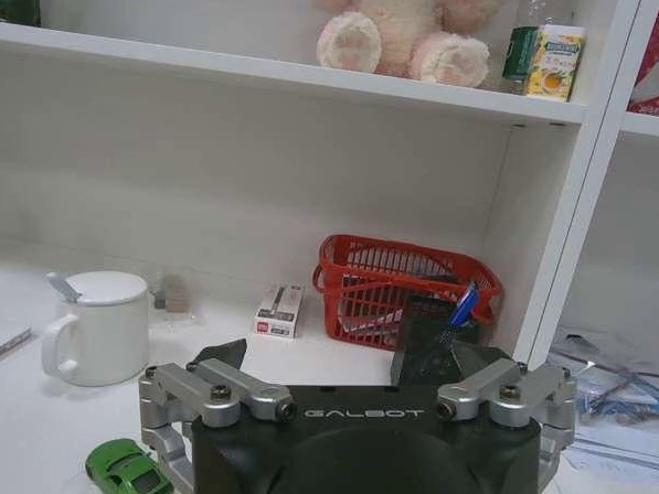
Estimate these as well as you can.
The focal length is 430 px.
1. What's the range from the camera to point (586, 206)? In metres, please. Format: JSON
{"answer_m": 0.454}
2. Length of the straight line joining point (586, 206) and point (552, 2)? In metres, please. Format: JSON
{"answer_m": 0.242}
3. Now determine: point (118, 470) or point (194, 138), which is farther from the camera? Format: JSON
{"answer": "point (194, 138)"}
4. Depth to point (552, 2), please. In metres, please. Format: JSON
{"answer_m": 0.493}
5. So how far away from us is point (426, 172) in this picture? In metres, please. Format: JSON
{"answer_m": 0.695}
